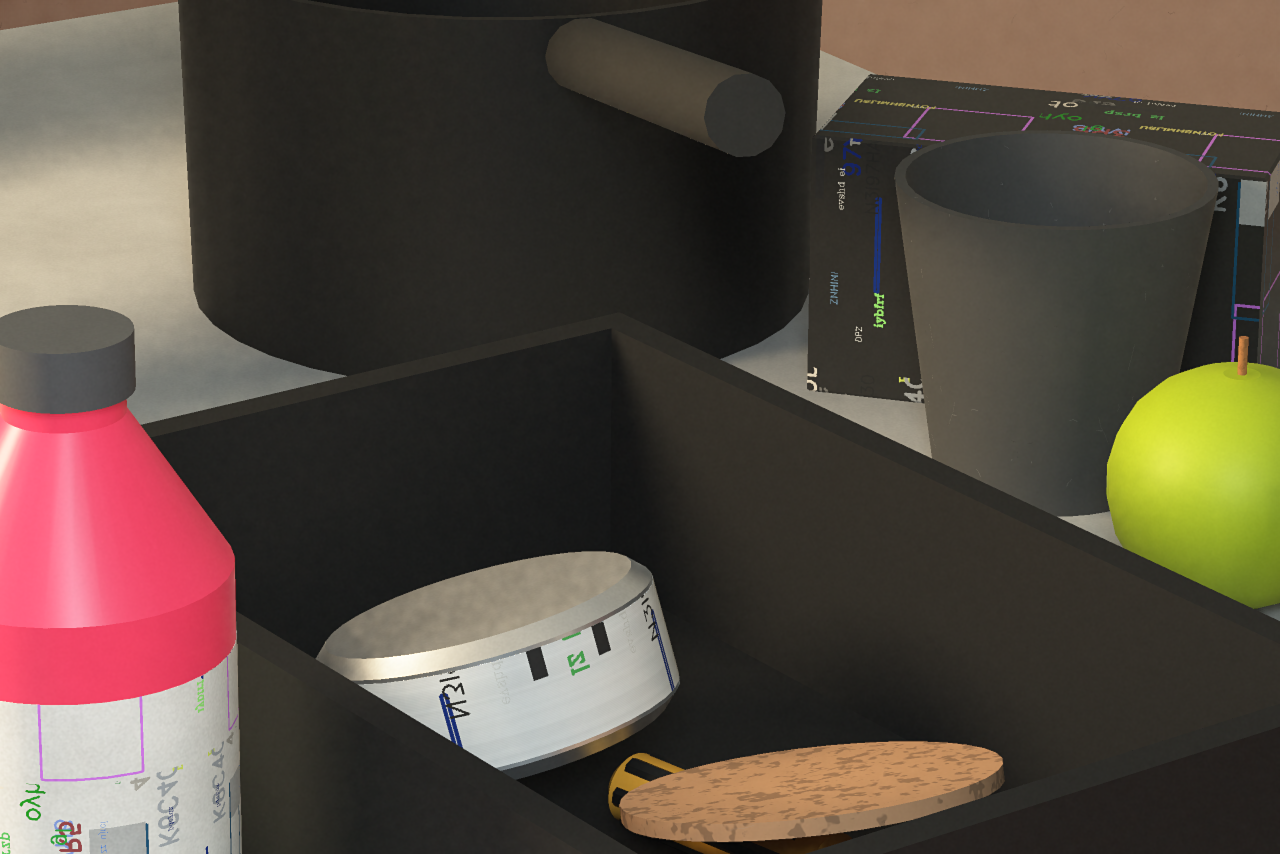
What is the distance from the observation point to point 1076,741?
3.921ft

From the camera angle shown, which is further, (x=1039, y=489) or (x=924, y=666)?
(x=1039, y=489)

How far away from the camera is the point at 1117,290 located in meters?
1.368

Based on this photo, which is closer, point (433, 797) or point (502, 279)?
point (433, 797)

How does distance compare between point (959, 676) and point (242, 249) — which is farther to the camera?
point (242, 249)

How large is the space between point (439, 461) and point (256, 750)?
0.187m

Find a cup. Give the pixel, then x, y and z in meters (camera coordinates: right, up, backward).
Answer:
(1048,298), at (0.111, 0.035, -1.367)

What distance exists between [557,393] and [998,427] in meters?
0.142

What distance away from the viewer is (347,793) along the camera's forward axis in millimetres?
1097

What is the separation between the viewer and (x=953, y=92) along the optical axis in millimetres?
1506

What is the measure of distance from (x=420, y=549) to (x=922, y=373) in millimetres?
180

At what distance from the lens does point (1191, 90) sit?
383.2 cm

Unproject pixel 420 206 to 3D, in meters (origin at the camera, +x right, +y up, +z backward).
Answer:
(-0.065, 0.065, -1.473)

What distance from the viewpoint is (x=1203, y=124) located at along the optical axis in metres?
1.477

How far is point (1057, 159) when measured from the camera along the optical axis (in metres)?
1.439

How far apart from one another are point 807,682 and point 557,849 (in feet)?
0.848

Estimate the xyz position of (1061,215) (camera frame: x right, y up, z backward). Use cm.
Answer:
(12.1, 6.1, -144.2)

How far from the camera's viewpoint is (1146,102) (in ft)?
4.913
